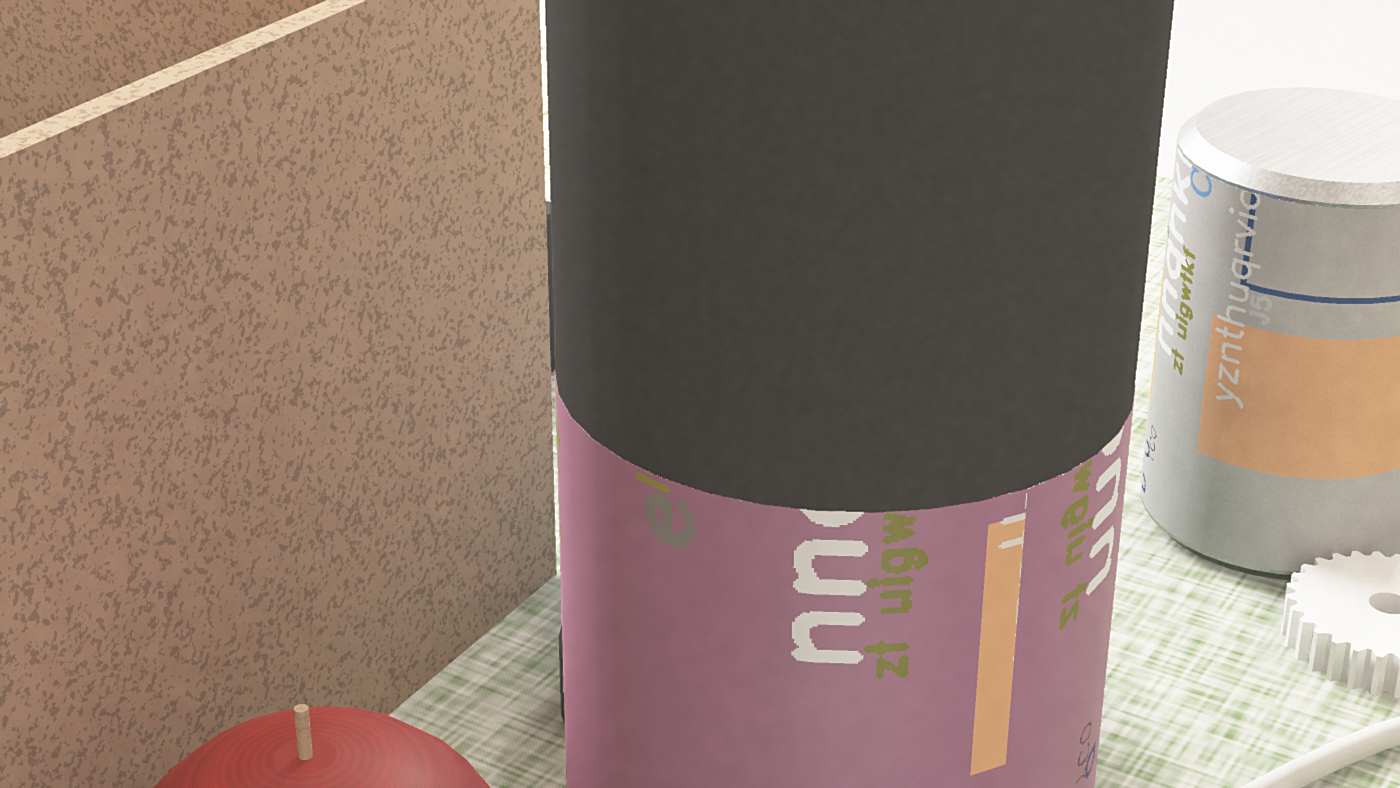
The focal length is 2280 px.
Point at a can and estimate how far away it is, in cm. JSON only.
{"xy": [1280, 333], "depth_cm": 55.2}
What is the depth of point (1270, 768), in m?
0.52
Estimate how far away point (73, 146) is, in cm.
39.8
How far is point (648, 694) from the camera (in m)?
0.34
